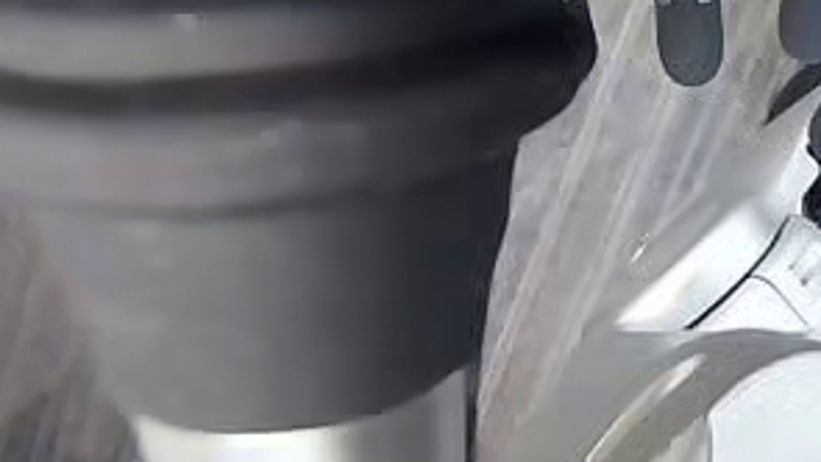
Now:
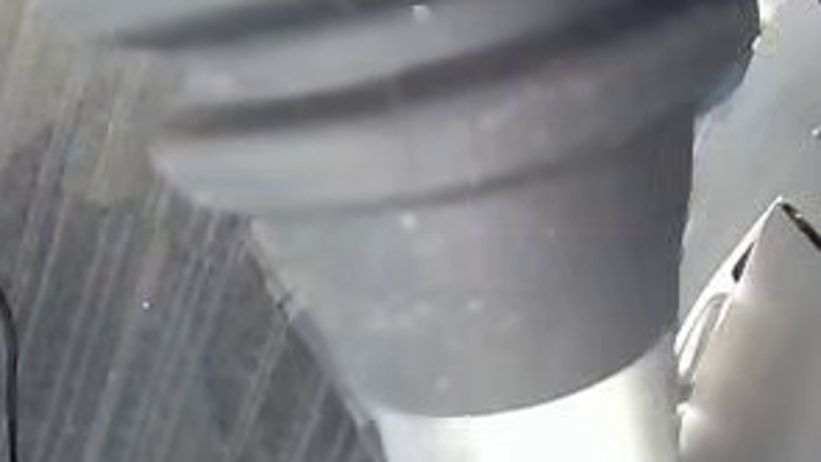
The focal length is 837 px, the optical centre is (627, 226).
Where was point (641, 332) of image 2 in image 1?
on the gripper
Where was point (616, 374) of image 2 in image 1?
on the gripper
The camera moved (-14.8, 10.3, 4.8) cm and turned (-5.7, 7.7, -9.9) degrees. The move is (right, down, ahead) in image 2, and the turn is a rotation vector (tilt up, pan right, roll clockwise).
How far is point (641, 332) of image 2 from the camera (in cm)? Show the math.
Same point in image 1: it moves with the camera, so can't triangulate
Depth by eye ≈ 5.7 cm
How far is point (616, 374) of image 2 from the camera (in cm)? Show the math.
Same point in image 1: it moves with the camera, so can't triangulate
Depth by eye ≈ 5.7 cm
